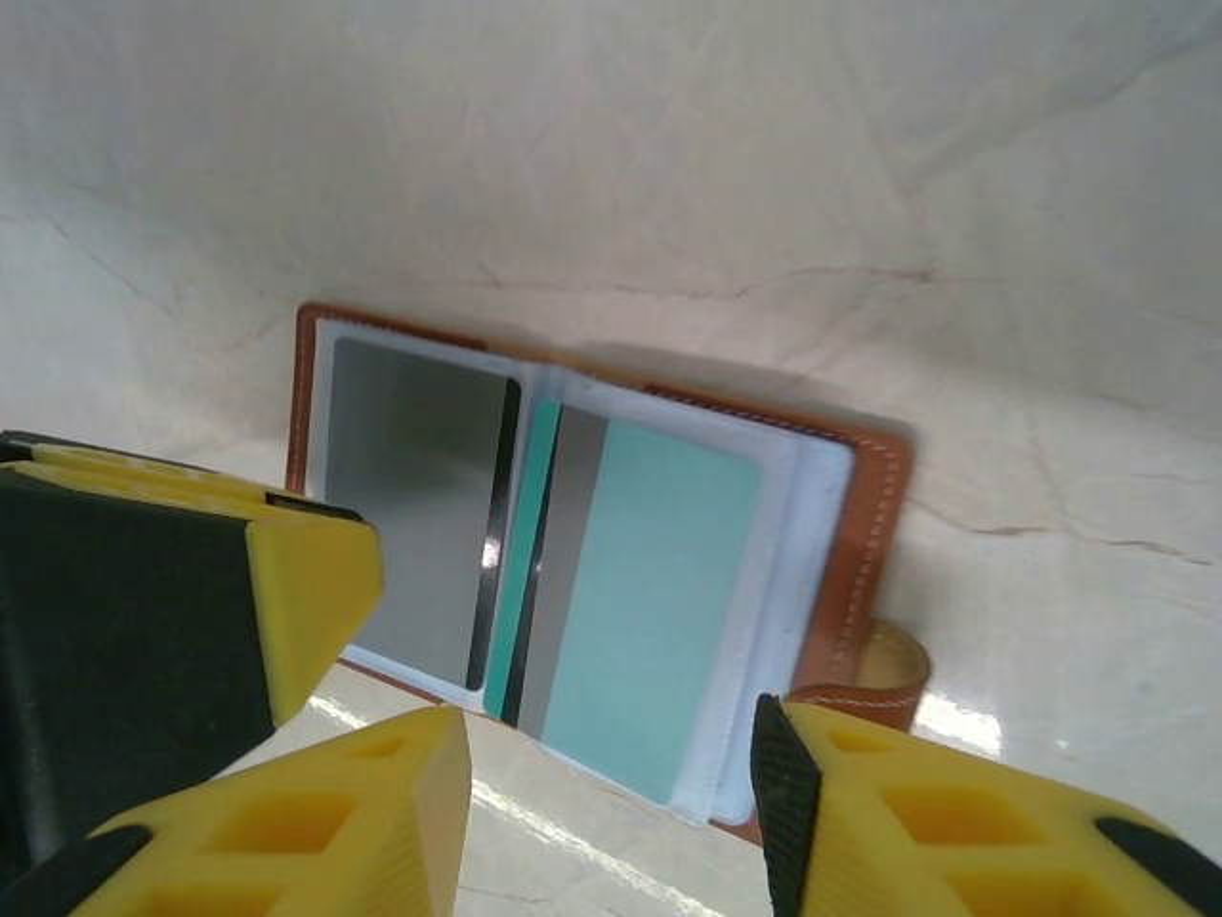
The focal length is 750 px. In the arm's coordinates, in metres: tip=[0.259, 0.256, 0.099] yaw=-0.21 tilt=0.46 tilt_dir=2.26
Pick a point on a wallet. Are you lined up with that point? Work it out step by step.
Wallet: pixel (625, 554)
Going straight down, the gripper lands at: (740, 563)
Error right in the picture ≈ -0.026 m
Error up in the picture ≈ -0.001 m
Picture right, in the arm's axes = (cos(yaw), sin(yaw)) = (cos(-0.21), sin(-0.21)) = (0.978, -0.208)
Picture up, in the arm's axes = (-sin(yaw), cos(yaw)) = (0.208, 0.978)
Move = error right × picture right + error up × picture up = -0.026 × (0.978, -0.208) + (-0.001) × (0.208, 0.978) = (-0.026, 0.004) m
Target = tip + move = (0.259, 0.256) + (-0.026, 0.004) = (0.233, 0.260) m
Length of the move = √((-0.026)² + 0.004²) = 0.026 m
Lined up (within 0.02 m)? 0.026 ≥ 0.02, so no
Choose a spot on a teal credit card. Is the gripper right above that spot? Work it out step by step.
Teal credit card: pixel (646, 511)
Going straight down, the gripper lands at: (740, 563)
Error right in the picture ≈ -0.022 m
Error up in the picture ≈ 0.010 m
Picture right, in the arm's axes = (cos(yaw), sin(yaw)) = (cos(-0.21), sin(-0.21)) = (0.978, -0.208)
Picture up, in the arm's axes = (-sin(yaw), cos(yaw)) = (0.208, 0.978)
Move = error right × picture right + error up × picture up = -0.022 × (0.978, -0.208) + 0.010 × (0.208, 0.978) = (-0.019, 0.014) m
Target = tip + move = (0.259, 0.256) + (-0.019, 0.014) = (0.240, 0.270) m
Length of the move = √((-0.019)² + 0.014²) = 0.024 m
Lined up (within 0.02 m)? 0.024 ≥ 0.02, so no
